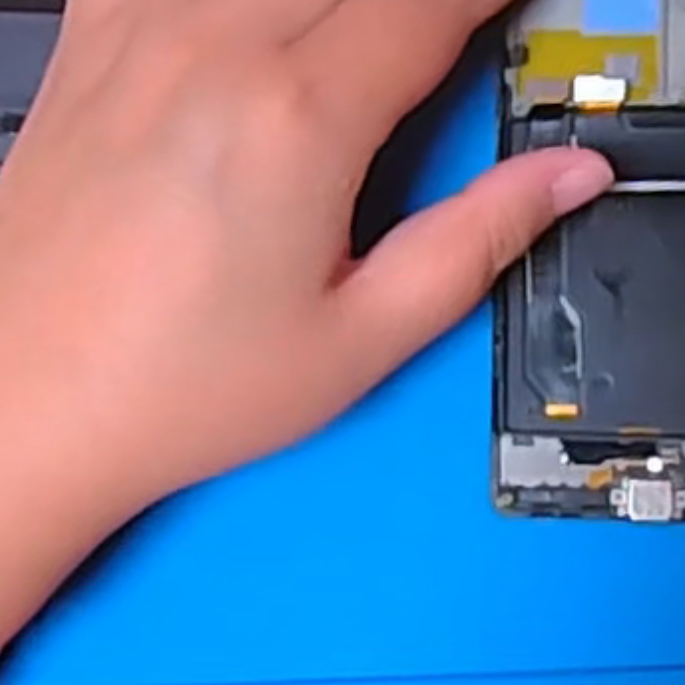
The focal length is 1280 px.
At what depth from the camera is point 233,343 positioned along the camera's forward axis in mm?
232

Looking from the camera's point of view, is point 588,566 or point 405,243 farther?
point 588,566

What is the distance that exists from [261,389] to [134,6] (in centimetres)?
7.8

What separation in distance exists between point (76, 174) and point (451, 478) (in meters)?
0.10

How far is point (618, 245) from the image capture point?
0.905 feet

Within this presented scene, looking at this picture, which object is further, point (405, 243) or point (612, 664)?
point (612, 664)

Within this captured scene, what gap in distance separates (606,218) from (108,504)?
122 millimetres

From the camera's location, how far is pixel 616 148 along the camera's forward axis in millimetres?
278

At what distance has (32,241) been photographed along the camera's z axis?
9.45 inches

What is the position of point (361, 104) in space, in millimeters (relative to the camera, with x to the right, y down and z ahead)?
(3, -43, 231)

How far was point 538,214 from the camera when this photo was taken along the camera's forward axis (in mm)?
252

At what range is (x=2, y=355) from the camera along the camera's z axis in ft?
0.78

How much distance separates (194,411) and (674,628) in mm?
114

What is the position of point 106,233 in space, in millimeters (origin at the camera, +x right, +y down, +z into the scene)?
(-43, -20, 230)

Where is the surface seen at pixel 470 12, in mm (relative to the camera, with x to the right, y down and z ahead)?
(24, -63, 245)

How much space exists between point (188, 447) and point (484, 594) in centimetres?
7.9

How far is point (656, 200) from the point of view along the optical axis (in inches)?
10.87

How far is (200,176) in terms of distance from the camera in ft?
0.74

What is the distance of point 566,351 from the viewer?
10.84 inches

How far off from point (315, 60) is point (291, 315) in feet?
0.15
